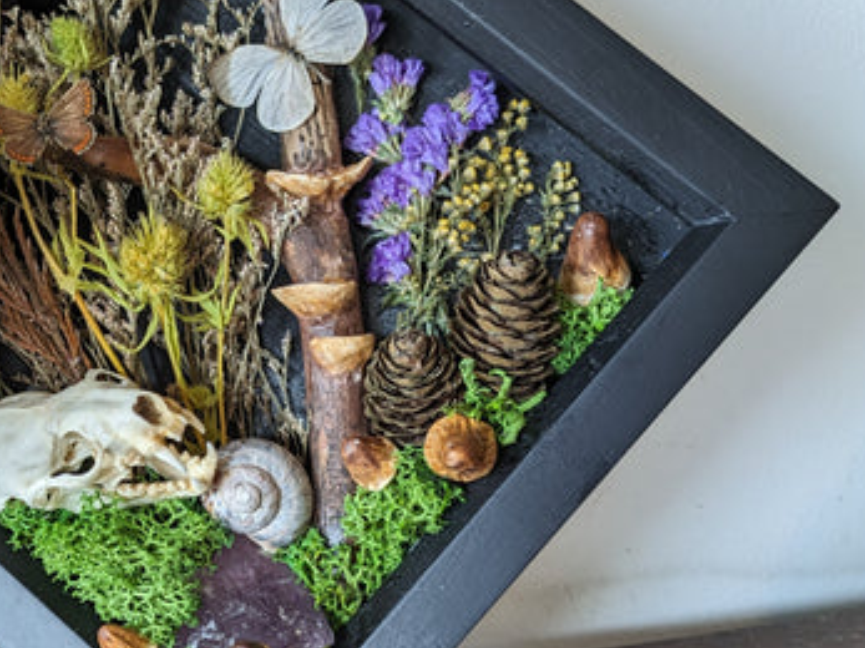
Question: The pine cone near column 509, row 322: how wide?
Answer: ~2.5 cm.

Question: How far from the camera would you say the mink skull near column 81, row 447 is?
Answer: ~42.0 cm.

Question: How far away from the viewer does the pine cone near column 509, row 322 sit?
Answer: ~41.9 cm.

